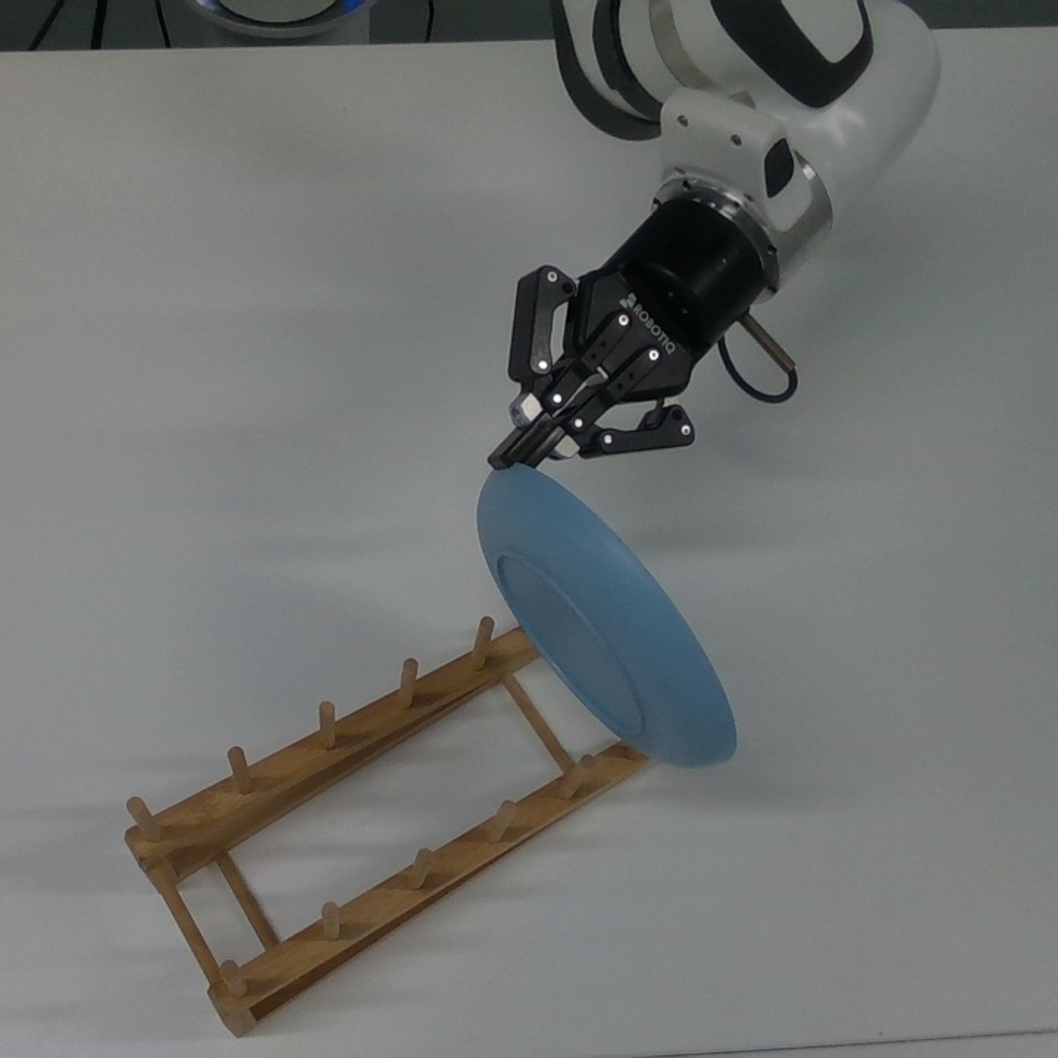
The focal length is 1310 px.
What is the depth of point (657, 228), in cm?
70.6
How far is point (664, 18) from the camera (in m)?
0.717
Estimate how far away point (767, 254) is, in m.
0.713
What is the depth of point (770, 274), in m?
0.725
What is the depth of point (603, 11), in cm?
76.8
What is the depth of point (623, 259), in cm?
70.3
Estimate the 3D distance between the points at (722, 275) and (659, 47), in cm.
14.0
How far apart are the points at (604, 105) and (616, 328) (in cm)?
18.4
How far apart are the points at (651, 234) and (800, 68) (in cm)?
11.7
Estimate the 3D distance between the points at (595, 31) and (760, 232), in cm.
17.1
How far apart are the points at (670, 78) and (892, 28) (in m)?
0.127
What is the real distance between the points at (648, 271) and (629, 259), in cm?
1.5
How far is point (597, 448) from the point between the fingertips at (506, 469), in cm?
5.1
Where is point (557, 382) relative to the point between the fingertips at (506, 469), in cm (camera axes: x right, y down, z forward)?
2.7, -4.6, -0.1
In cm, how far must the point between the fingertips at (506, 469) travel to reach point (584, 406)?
5.3
